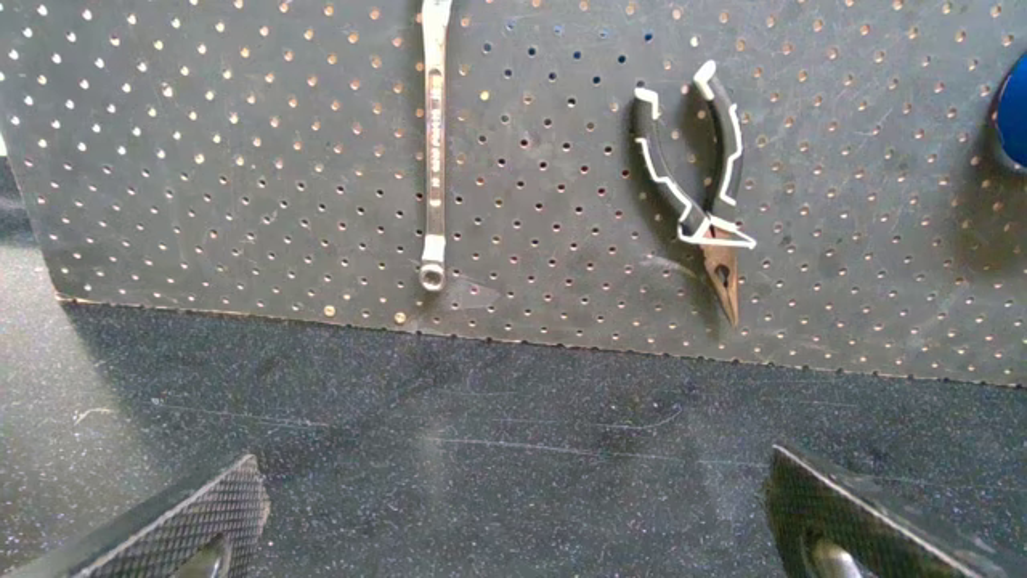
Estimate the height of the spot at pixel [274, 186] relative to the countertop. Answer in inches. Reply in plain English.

Its height is 4.1 in.

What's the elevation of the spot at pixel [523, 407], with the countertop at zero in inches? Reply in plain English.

Its height is 0.0 in.

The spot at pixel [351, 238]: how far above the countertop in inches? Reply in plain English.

Its height is 2.8 in.

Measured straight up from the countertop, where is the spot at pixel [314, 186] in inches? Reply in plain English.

It's 4.2 in up.

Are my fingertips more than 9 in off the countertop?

No.

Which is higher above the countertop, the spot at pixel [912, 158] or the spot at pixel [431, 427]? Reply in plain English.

The spot at pixel [912, 158] is higher.

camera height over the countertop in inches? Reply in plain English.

The camera is at 9.1 in.

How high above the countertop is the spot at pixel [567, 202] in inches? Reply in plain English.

It's 4.4 in up.

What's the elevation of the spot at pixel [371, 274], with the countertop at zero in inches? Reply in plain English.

Its height is 1.8 in.

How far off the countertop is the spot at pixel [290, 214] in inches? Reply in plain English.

It's 3.3 in up.

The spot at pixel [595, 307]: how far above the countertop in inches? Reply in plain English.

Its height is 1.4 in.

